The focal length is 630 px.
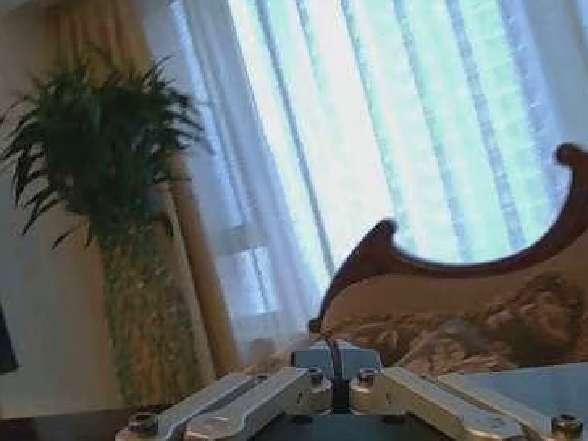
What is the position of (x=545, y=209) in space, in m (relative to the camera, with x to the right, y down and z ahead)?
(0.857, -0.039, 2.141)

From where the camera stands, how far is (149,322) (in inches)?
84.50

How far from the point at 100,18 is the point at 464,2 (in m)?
1.611

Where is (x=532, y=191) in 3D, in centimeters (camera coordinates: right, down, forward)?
(82.0, -10.0, 216.0)

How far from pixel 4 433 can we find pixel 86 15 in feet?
8.118

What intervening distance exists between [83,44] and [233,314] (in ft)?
4.649

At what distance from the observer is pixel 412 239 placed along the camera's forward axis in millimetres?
2385

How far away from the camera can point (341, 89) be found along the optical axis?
8.099 ft

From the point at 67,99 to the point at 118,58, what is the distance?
2.424ft

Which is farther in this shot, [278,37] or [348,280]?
[278,37]

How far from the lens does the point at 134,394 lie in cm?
215.0

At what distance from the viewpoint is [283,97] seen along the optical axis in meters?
2.599

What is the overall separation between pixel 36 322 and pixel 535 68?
2.215 meters

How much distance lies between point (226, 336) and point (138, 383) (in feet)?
2.322

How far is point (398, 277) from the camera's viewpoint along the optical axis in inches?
71.66

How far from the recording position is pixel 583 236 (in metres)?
1.549

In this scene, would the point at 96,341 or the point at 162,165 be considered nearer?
the point at 162,165

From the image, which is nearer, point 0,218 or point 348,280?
point 348,280

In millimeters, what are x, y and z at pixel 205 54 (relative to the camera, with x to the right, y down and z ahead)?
(-384, -732, 2774)

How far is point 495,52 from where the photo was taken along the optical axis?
2.159 m

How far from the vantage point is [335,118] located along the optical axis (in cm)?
249.8
